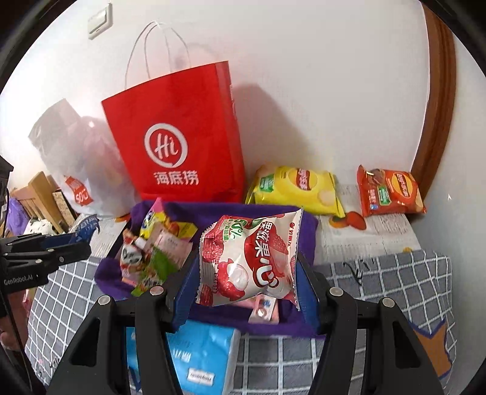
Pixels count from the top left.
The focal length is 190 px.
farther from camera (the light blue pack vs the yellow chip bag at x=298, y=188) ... the yellow chip bag
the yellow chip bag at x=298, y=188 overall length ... 6.7in
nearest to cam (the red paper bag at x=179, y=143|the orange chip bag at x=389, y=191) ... the red paper bag
